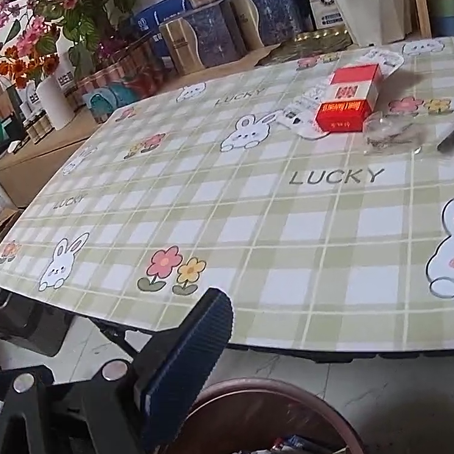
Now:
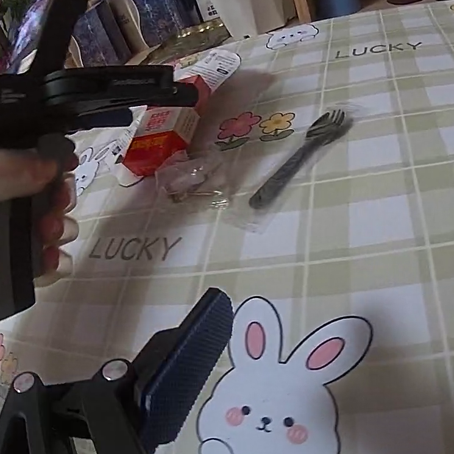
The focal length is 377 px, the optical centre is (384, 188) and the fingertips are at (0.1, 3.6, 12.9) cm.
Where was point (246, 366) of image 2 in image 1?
out of view
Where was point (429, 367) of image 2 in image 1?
out of view
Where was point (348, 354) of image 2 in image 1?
out of view
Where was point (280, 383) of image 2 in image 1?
out of view
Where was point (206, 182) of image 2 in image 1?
[402, 134]
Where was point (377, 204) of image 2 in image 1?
out of view
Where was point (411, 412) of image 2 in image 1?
out of view
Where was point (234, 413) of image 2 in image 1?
out of view
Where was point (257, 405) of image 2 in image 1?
out of view
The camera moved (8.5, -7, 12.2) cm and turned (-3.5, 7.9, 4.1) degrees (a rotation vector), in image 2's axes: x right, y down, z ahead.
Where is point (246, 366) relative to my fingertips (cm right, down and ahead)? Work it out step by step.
In image 1: out of view, so can't triangulate
Depth by eye ~ 15.7 cm
Right of the camera ~ -6.6 cm
Down from the camera ~ 8.5 cm
From the fingertips = (right, down, depth) - fingertips = (-6.6, 8.5, 15.7) - (0.1, 3.6, 12.9) = (-6.7, 4.9, 2.8) cm
Would the fingertips close on that exact spot? no
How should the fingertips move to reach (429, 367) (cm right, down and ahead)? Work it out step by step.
In image 1: out of view, so can't triangulate
Depth by eye ~ 14.8 cm
Right of the camera ~ 1.9 cm
Down from the camera ~ 7.7 cm
From the fingertips = (right, down, depth) - fingertips = (1.9, 7.7, 14.8) - (0.1, 3.6, 12.9) = (1.8, 4.1, 1.9) cm
Would the fingertips close on that exact spot? no
